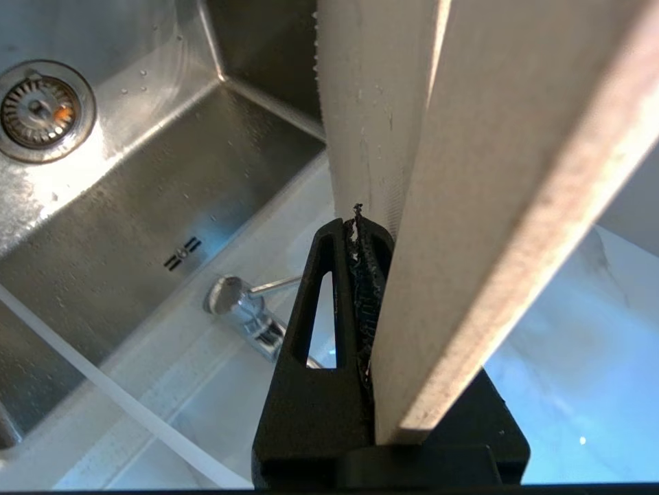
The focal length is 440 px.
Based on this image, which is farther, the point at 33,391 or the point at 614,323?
the point at 614,323

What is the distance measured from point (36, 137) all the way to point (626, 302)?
81.2cm

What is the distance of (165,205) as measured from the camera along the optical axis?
0.568 meters

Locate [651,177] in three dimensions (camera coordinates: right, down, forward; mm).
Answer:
(435, -95, 607)

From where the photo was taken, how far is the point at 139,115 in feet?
1.920

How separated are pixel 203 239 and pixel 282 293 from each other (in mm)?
143

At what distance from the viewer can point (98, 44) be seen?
19.20 inches

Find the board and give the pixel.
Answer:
(494, 172)

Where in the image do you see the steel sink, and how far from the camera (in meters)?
(117,206), 0.561 meters

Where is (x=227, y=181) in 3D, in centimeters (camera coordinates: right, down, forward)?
(-13.8, -8.7, 59.0)

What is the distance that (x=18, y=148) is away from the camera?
1.571 feet

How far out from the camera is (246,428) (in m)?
0.540

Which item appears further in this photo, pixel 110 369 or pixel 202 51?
pixel 202 51

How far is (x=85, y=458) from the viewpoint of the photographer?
1.659 ft

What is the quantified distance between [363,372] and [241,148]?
1.880ft

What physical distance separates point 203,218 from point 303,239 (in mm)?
159

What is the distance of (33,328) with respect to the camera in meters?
0.486

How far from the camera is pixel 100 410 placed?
1.599 feet
